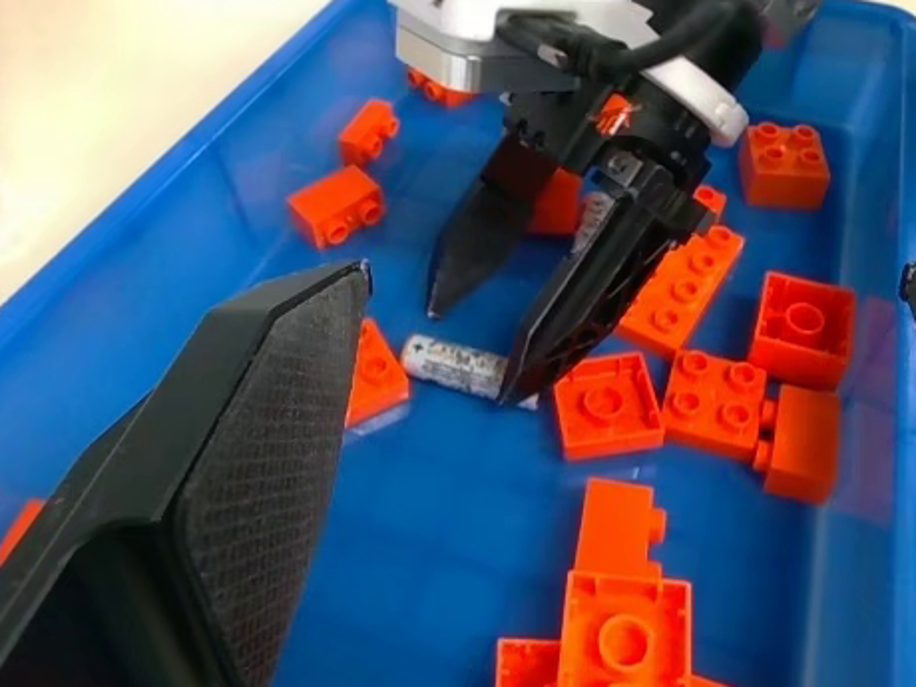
the small orange block near (604, 401)_width = 2.9 cm
real distance the battery near (451, 365) to the small orange block near (604, 401) = 5.0 cm
the small orange block near (604, 401) depth from viewpoint = 23.8 cm
